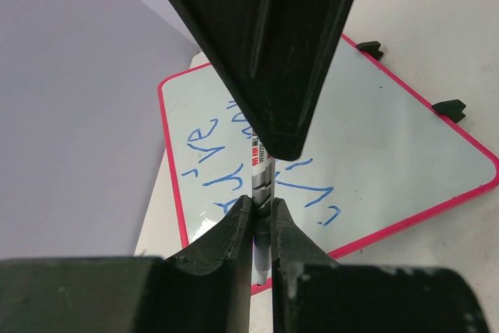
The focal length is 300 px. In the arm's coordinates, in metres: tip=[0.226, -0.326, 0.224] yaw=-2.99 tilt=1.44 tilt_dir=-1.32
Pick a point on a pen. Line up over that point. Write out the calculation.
Pen: at (263, 162)
Where the gripper would land: (359, 252)
Offset right in the image ~ 0.019 m, ignoring height (the point only appears left of the landing spot because of the viewpoint)
Offset up in the image ~ 0.005 m
Image right, in the arm's axes = (cos(yaw), sin(yaw)) = (cos(-2.99), sin(-2.99)) = (-0.989, -0.151)
Image up, in the arm's axes = (-sin(yaw), cos(yaw)) = (0.151, -0.989)
Move = offset right * image right + offset up * image up = 0.019 * (-0.989, -0.151) + 0.005 * (0.151, -0.989) = (-0.018, -0.008) m
Target = tip + move = (0.226, -0.326) + (-0.018, -0.008) = (0.208, -0.334) m
Length of the move = sqrt((-0.018)**2 + (-0.008)**2) = 0.01970 m
Lined up before moving (within 0.02 m)? 0.01970 < 0.02, so yes
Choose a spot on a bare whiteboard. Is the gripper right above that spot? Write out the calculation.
Bare whiteboard: at (392, 166)
Where the gripper would land: (359, 252)
Offset right in the image ~ 0.028 m
Offset up in the image ~ 0.080 m
Image right, in the arm's axes = (cos(yaw), sin(yaw)) = (cos(-2.99), sin(-2.99)) = (-0.989, -0.151)
Image up, in the arm's axes = (-sin(yaw), cos(yaw)) = (0.151, -0.989)
Move = offset right * image right + offset up * image up = 0.028 * (-0.989, -0.151) + 0.080 * (0.151, -0.989) = (-0.016, -0.083) m
Target = tip + move = (0.226, -0.326) + (-0.016, -0.083) = (0.210, -0.409) m
Length of the move = sqrt((-0.016)**2 + (-0.083)**2) = 0.085 m
Lined up (within 0.02 m)? 0.085 >= 0.02, so no
